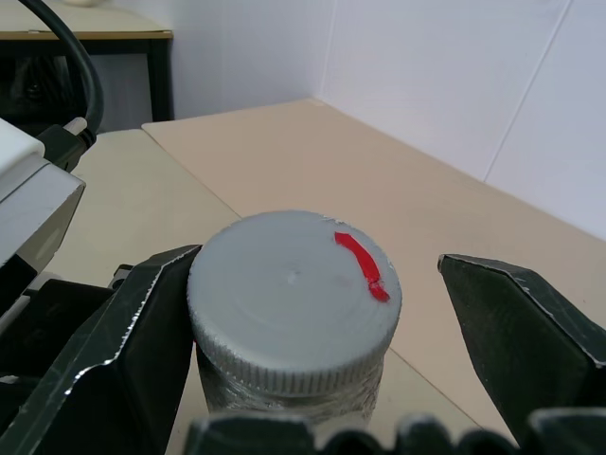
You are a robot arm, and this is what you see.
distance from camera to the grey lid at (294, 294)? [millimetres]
Approximately 73 millimetres.
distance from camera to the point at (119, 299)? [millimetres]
Approximately 65 millimetres.
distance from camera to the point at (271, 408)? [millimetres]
Approximately 66 millimetres.
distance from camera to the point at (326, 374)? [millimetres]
Approximately 66 millimetres.
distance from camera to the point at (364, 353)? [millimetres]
Approximately 70 millimetres.
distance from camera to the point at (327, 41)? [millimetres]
Approximately 747 millimetres.
